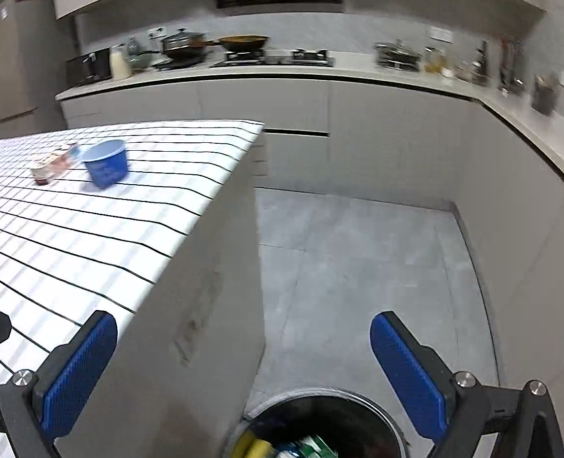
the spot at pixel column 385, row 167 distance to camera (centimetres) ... 170
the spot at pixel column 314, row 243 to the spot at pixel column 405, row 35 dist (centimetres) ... 151
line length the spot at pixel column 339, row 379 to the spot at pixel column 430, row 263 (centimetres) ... 80
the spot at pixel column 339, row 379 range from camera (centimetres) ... 100
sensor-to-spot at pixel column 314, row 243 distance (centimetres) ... 158
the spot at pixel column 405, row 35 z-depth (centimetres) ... 160
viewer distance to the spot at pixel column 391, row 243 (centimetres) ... 156
